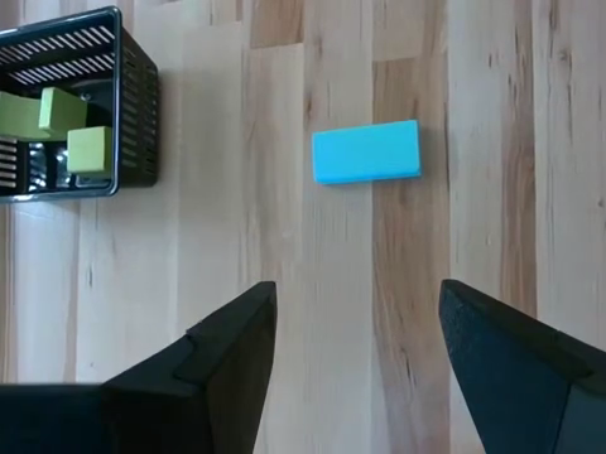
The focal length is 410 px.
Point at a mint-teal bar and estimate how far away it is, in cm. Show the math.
Position in the image: (364, 151)
Edges: (312, 157), (420, 148)
Size in pixels = √((420 − 312)² + (157 − 148)²) = 108 px
Physical size ≈ 6.1 cm
Distance = focal length × physical size / size in pixels = 410 × 6.1 / 108 = 23.2 cm
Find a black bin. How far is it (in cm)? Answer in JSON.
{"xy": [39, 115], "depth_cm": 30.0}
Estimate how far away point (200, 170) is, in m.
0.277
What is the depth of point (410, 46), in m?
0.238
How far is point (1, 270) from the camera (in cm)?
32.8
